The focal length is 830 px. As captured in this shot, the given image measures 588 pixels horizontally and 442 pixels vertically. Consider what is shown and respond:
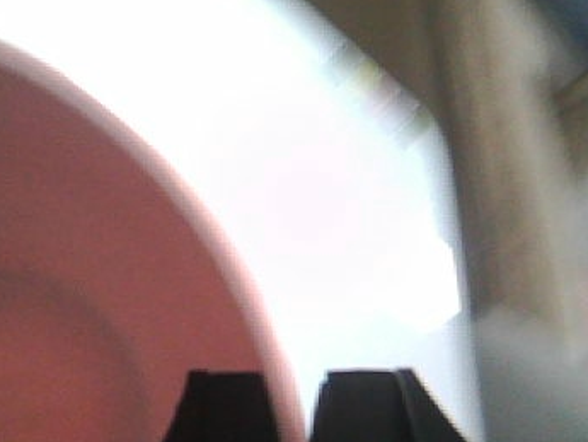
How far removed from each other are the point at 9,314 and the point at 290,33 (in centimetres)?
58.1

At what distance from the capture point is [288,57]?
0.692 meters

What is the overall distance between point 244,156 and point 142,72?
0.321 ft

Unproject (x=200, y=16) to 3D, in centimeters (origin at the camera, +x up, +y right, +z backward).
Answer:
(14.9, -6.8, -60.6)

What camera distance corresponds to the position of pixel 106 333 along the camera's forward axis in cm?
15.7

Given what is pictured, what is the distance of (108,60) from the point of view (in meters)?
0.503

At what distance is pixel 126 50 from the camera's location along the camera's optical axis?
522 mm

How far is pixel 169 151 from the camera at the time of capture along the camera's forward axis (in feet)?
1.698

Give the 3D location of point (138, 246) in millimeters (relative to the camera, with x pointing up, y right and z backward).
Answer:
(-5, -28, -148)

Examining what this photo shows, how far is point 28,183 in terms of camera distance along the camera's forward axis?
0.144 meters

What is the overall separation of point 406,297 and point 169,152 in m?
0.272

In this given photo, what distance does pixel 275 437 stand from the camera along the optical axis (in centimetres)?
9.2

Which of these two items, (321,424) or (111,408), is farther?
(111,408)

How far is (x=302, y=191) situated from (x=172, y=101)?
0.446ft

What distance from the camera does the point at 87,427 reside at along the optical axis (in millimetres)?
156

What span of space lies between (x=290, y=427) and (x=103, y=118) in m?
0.066

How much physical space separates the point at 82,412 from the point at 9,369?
0.052 ft

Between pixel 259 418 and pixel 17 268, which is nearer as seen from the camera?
pixel 259 418

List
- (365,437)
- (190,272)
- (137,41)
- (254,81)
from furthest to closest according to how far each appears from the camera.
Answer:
1. (254,81)
2. (137,41)
3. (190,272)
4. (365,437)

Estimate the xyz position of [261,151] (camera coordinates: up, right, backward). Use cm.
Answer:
(5.1, -2.4, -60.6)

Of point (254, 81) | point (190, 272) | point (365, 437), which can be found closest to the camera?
point (365, 437)

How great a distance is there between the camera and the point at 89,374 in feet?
0.514

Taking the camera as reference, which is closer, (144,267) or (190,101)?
(144,267)
